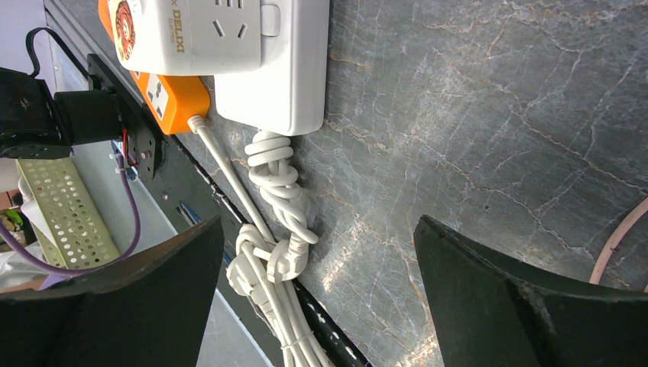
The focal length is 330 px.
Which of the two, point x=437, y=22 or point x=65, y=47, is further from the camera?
point x=65, y=47
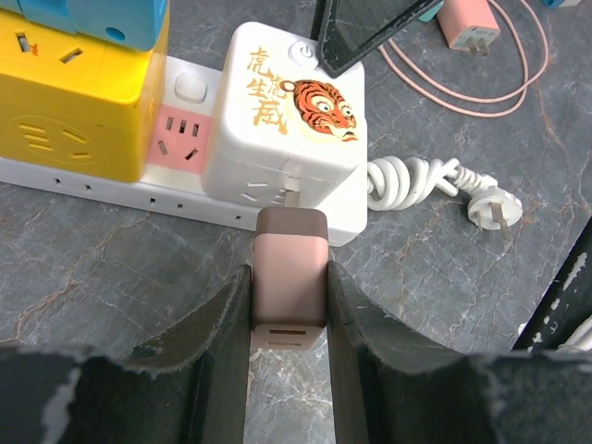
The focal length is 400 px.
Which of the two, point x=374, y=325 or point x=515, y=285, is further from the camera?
point x=515, y=285
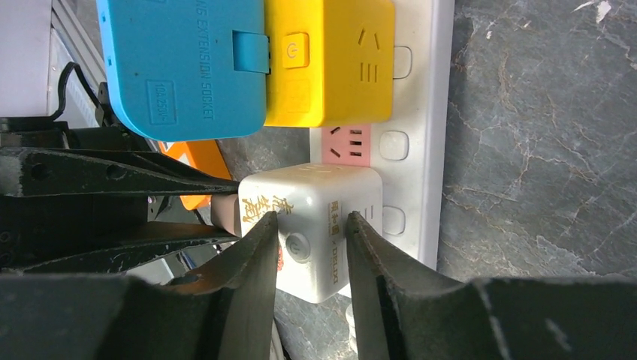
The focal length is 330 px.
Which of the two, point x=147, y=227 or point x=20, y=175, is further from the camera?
point x=147, y=227
